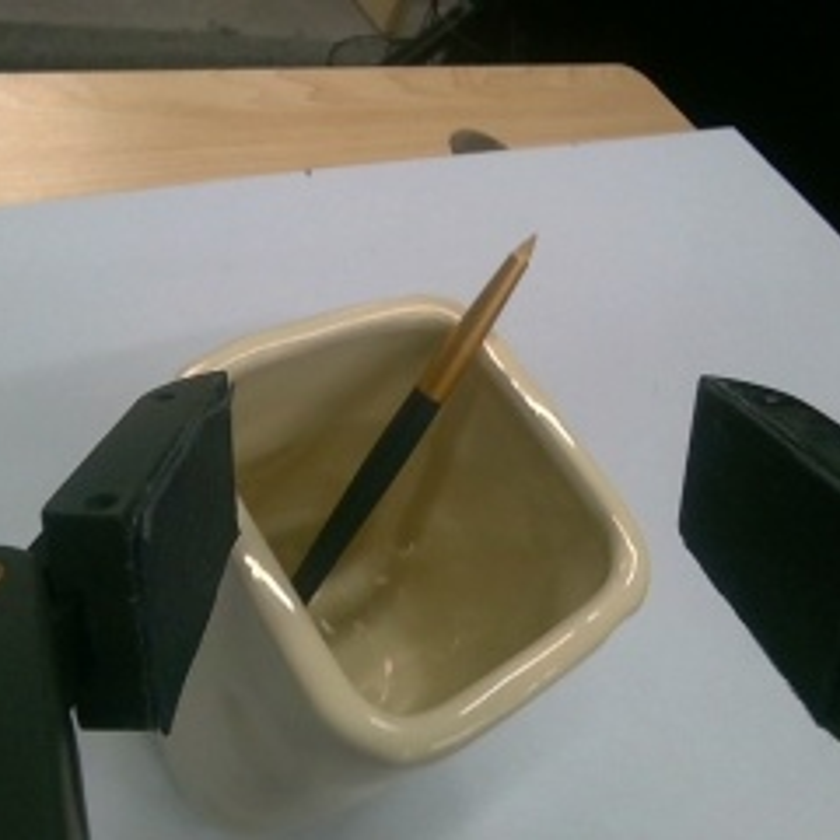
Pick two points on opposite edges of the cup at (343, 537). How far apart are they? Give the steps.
Physical size: about 8.0 cm
Edge pixels: (240, 343), (455, 748)
Size in the image = sqrt((455 - 240)^2 + (748 - 343)^2) = 459 px
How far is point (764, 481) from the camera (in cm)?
8.9
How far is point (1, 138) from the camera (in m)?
0.327
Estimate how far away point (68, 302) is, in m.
0.266
